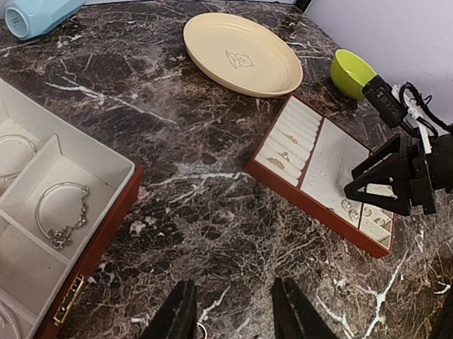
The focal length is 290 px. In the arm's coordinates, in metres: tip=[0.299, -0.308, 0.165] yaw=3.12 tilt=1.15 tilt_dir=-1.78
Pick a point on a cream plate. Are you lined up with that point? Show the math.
Cream plate: at (239, 53)
Going straight down, the gripper lands at: (165, 317)
Offset right in the picture ~ 0.070 m
Offset up in the picture ~ 0.383 m
Picture right, in the arm's axes = (cos(yaw), sin(yaw)) = (cos(3.12), sin(3.12)) = (-1.000, 0.022)
Picture up, in the arm's axes = (-sin(yaw), cos(yaw)) = (-0.022, -1.000)
Move = offset right * picture right + offset up * picture up = 0.070 * (-1.000, 0.022) + 0.383 * (-0.022, -1.000) = (-0.078, -0.381) m
Goal = tip + move = (0.299, -0.308) + (-0.078, -0.381) = (0.221, -0.689) m
Length of the move = sqrt((-0.078)**2 + (-0.381)**2) = 0.389 m
Lined up (within 0.02 m)? 0.389 >= 0.02, so no
